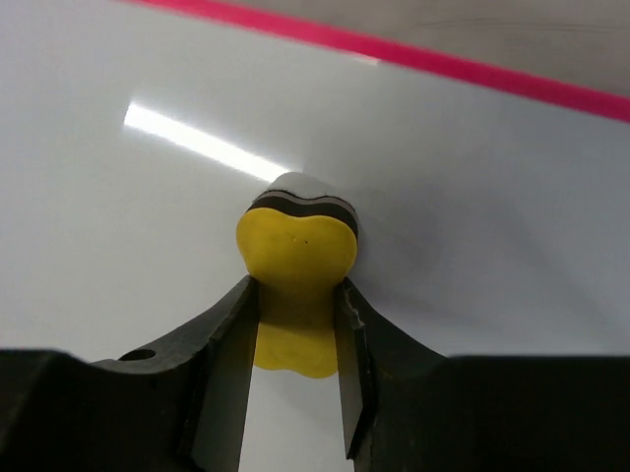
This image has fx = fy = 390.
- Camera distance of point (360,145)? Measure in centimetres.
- 15.1 cm
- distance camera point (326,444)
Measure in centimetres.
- 20.0 cm
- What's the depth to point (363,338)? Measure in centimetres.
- 8.6 cm
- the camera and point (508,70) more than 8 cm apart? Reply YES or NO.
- YES
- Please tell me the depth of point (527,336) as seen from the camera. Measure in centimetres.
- 16.8 cm
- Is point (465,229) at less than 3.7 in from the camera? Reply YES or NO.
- NO
